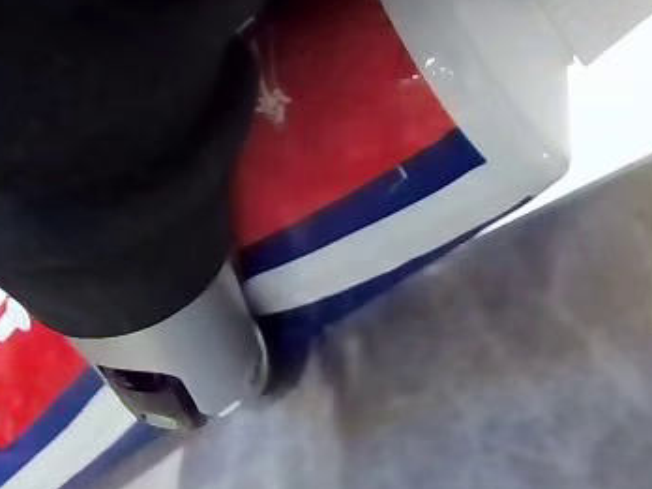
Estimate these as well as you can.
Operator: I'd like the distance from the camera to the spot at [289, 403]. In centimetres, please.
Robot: It's about 13.4 cm away.
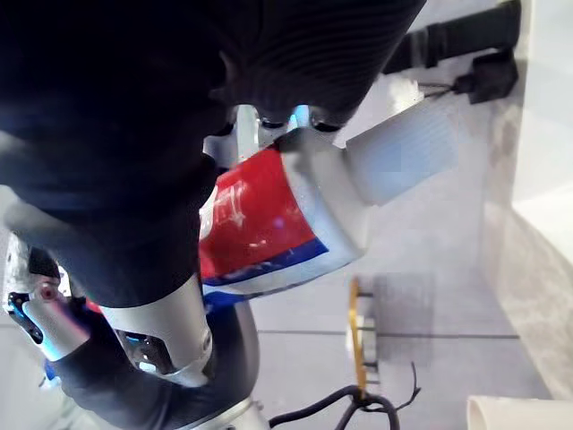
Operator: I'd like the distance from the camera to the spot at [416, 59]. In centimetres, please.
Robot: It's about 37.7 cm away.
